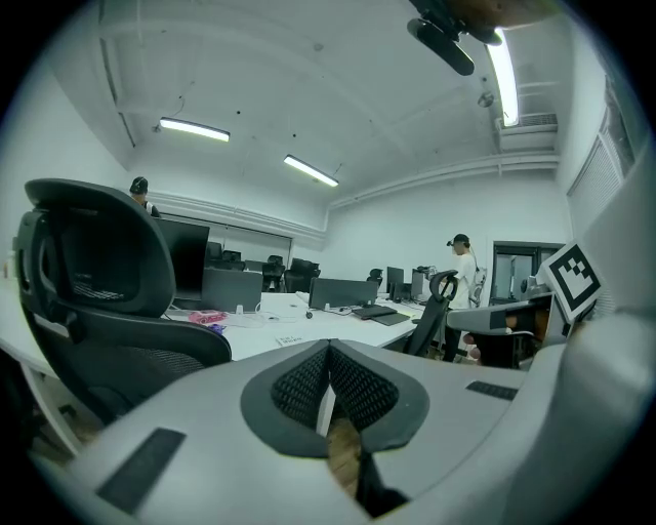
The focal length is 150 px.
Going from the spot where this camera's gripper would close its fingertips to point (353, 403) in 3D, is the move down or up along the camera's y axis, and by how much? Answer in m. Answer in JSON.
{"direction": "down", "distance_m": 0.030}

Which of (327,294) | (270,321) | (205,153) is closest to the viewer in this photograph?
(270,321)

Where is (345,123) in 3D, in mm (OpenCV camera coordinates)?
(337, -2302, 2026)

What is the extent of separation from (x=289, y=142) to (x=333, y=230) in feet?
8.087

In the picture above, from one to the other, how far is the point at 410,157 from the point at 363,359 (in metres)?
3.499

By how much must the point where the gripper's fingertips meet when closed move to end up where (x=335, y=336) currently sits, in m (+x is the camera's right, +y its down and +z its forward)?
(0.044, 0.319, 0.633)

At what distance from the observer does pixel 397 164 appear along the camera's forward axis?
2684mm

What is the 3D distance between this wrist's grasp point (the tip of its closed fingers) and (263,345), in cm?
58.8

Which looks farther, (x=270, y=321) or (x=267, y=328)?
(x=270, y=321)

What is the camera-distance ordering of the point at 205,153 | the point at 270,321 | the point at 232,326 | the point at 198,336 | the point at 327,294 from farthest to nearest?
1. the point at 205,153
2. the point at 327,294
3. the point at 270,321
4. the point at 232,326
5. the point at 198,336

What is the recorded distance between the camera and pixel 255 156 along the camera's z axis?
2.881m

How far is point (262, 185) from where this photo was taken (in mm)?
3255

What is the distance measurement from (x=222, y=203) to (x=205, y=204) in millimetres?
357

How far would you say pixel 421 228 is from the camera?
249.6 cm

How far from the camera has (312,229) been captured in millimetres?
4065

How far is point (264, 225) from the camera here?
3431mm

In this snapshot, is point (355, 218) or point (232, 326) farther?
point (355, 218)

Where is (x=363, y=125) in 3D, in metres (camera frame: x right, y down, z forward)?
(0.619, -2.257, 2.004)

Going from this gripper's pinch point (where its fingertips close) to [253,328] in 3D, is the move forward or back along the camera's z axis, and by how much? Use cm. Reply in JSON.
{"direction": "forward", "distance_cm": 58.1}

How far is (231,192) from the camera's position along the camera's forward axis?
287.5 centimetres

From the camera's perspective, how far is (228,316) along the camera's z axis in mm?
756

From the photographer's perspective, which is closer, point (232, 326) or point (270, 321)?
point (232, 326)

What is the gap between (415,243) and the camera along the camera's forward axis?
255.8cm

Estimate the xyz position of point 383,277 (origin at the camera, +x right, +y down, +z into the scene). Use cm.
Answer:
(114.9, 27.3, 293.7)

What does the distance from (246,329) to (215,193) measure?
3304 millimetres

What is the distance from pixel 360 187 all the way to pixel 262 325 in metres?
3.863

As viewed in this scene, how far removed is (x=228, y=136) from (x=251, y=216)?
1.723 meters
